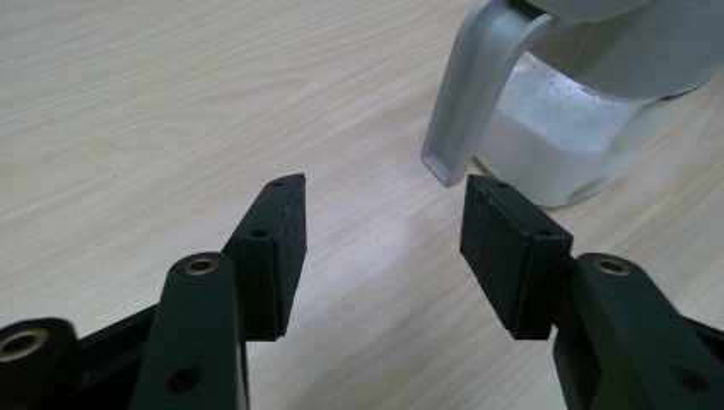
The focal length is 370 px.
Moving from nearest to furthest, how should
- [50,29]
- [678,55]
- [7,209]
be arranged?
1. [678,55]
2. [7,209]
3. [50,29]

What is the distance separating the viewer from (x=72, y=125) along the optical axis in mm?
205

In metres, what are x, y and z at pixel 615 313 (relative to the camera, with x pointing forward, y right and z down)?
(0.061, 0.042, 0.018)

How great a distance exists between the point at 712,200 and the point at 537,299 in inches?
6.91

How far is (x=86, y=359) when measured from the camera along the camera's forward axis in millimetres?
62

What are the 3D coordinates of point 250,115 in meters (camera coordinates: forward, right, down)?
(0.214, -0.065, -0.052)

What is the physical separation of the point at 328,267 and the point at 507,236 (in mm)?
90

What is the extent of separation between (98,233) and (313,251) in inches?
3.86

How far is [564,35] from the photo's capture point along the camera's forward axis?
118mm

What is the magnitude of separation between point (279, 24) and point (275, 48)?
3.2 centimetres

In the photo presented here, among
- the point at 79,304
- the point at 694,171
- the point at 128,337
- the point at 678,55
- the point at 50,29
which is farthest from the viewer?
the point at 50,29

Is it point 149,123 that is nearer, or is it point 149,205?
point 149,205

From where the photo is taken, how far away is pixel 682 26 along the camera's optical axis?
0.104 m

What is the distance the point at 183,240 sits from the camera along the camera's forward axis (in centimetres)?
16.5

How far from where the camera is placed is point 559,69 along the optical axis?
0.128 metres

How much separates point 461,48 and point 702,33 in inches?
2.64

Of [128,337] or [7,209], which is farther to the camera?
[7,209]

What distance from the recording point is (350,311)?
148 mm

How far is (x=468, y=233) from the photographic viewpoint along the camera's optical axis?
0.379 ft

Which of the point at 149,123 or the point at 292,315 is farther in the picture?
the point at 149,123

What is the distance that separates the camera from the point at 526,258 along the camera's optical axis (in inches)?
3.10

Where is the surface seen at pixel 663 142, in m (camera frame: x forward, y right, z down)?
(0.210, 0.172, -0.036)

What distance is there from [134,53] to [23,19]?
100mm
